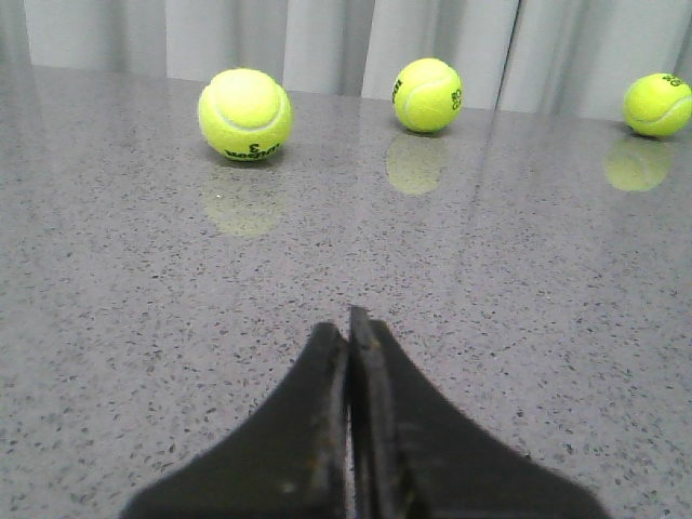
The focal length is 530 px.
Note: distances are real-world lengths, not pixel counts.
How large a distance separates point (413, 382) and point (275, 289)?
0.172 metres

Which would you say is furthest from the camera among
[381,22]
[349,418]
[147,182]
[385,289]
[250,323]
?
[381,22]

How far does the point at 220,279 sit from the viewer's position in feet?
0.851

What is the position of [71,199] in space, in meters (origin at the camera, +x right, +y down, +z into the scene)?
(-0.166, -0.022, 0.322)

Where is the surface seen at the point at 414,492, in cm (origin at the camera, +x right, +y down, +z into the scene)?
(0.8, 3.0, 6.2)

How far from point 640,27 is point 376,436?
67.2 centimetres

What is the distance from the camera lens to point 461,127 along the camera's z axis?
1.817 ft

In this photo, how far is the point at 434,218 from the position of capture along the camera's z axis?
0.344 meters

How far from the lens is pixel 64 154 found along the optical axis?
0.383m

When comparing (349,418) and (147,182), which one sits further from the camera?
(147,182)

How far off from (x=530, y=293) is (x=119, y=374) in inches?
7.67

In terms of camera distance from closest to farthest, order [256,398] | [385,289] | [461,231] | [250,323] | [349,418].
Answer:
1. [349,418]
2. [256,398]
3. [250,323]
4. [385,289]
5. [461,231]

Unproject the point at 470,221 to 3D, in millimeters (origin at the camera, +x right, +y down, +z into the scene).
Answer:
(81, -9, 346)

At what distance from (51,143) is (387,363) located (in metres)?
0.392

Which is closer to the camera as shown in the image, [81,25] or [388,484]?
[388,484]

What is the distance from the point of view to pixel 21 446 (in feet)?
0.548

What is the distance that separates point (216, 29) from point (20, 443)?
532 millimetres

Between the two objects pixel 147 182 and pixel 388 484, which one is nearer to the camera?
pixel 388 484

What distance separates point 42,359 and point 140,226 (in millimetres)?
111

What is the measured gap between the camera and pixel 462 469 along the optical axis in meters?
0.065

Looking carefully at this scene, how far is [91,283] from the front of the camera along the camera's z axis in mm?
247

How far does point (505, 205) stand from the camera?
0.373m

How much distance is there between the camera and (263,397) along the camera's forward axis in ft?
0.636
